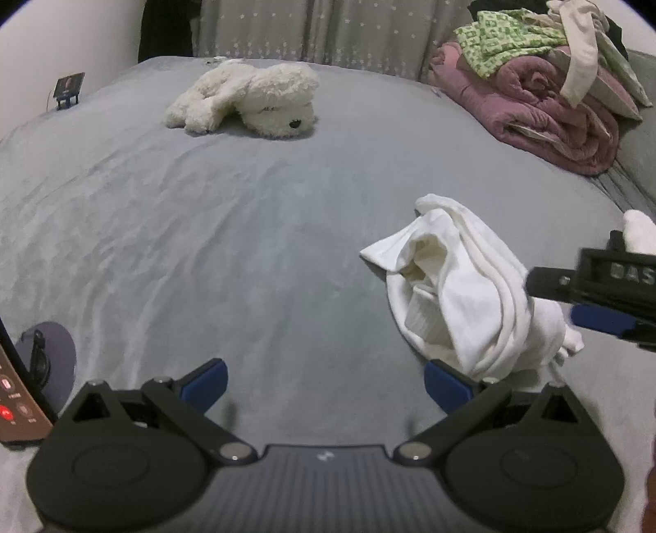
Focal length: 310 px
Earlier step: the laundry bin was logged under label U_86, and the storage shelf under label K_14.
I'd like to know which is nearer the camera: the grey plush bedspread at [204, 245] or the fluffy white plush dog at [250, 98]. Format: JSON
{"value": "grey plush bedspread"}
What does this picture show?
It shows a gripper's view over a grey bed holding a white stuffed toy, a crumpled white cloth and a pile of folded bedding.
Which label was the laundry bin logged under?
U_86
distance camera the point at [483, 265]
Use inches. Roughly is fine. Format: JSON
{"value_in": 7}
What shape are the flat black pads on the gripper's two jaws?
Roughly round
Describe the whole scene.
A bed with a grey cover fills most of the view, with a fluffy white stuffed animal near the back and a crumpled white cloth on the right. A folded pink quilt with other fabrics piled on it sits in the far right corner, in front of a patterned grey curtain. Black gripper parts with blue pads show along the bottom and right edges.
quick q: the point at [558, 315] farther from cam than the point at [226, 102]? Format: JSON
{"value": false}
